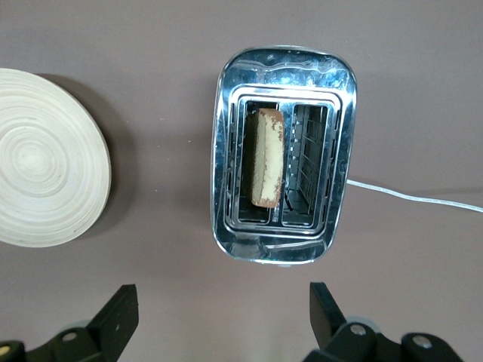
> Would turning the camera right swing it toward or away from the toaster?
toward
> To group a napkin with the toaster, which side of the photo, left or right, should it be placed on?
right
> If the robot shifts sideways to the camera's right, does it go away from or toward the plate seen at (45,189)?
away from
